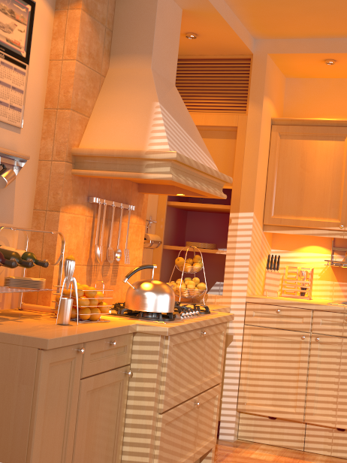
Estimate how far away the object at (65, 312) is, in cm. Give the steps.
Endpoints: (66, 297), (62, 324)
Real size: about 11.4 cm
Size in the image = sqrt((66 - 62)^2 + (324 - 297)^2) = 27 px
Focal length: about 670 px
Distance from the camera = focal length * real size / size in the image = 670 * 11.4 / 27 = 282.9 cm
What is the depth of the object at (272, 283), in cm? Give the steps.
Endpoints: (274, 270), (272, 297)
Real size: about 18.5 cm
Size in the image = sqrt((274 - 272)^2 + (297 - 270)^2) = 27 px
Distance from the camera = focal length * real size / size in the image = 670 * 18.5 / 27 = 459.1 cm
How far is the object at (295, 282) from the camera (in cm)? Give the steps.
Endpoints: (282, 280), (312, 283)
Real size: about 21.8 cm
Size in the image = sqrt((312 - 282)^2 + (283 - 280)^2) = 30 px
Distance from the camera = focal length * real size / size in the image = 670 * 21.8 / 30 = 486.9 cm
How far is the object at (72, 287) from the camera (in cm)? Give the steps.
Endpoints: (72, 257), (63, 325)
Real size: about 28.2 cm
Size in the image = sqrt((72 - 63)^2 + (325 - 257)^2) = 69 px
Distance from the camera = focal length * real size / size in the image = 670 * 28.2 / 69 = 273.8 cm
